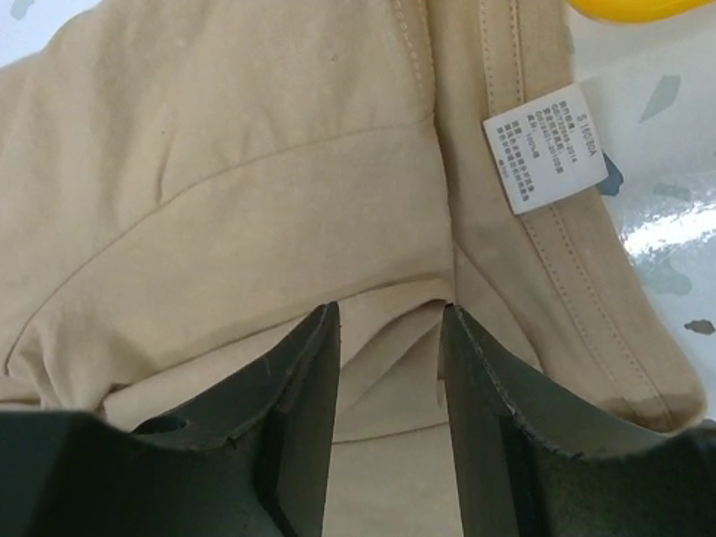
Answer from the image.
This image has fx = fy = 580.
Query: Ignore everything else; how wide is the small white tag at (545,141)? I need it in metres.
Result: 0.030 metres
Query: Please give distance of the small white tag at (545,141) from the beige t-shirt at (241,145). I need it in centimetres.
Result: 9.8 centimetres
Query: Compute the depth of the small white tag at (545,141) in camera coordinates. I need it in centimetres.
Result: 17.1 centimetres
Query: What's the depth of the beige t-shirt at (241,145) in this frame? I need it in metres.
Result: 0.193 metres
